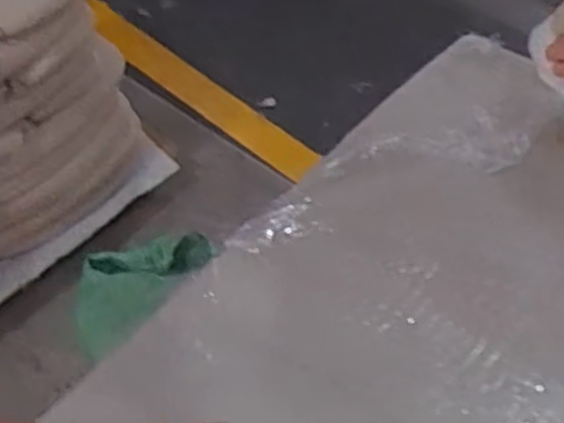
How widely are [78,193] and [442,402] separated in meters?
1.029

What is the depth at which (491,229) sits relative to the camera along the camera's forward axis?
0.912 metres

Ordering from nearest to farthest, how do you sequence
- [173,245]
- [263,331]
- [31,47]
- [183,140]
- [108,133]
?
[263,331] → [173,245] → [31,47] → [108,133] → [183,140]

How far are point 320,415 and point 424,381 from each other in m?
0.120

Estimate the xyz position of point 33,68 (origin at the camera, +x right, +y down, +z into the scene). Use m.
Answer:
(-0.435, -0.251, 1.339)

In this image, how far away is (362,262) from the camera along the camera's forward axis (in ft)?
2.918

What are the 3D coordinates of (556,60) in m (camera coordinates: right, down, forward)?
(0.364, -0.201, 1.024)

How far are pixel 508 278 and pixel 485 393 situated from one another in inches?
5.66

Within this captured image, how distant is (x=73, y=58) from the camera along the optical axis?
4.677 feet

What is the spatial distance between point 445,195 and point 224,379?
360mm

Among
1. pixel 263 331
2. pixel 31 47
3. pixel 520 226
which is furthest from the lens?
pixel 31 47

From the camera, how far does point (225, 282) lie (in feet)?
2.777

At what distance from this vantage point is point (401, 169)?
3.159ft

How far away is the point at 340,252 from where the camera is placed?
0.895m

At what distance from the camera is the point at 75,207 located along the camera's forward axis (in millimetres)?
1615

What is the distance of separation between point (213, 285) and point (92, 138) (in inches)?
33.42

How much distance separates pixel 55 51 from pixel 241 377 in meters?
0.817

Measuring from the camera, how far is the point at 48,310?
1627 millimetres

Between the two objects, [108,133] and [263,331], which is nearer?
[263,331]

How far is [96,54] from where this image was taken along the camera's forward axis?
1.500 meters

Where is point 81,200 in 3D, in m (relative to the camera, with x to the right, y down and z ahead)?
(-0.424, -0.024, 1.621)

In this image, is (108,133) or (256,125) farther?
(256,125)

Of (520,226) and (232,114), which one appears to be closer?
(520,226)
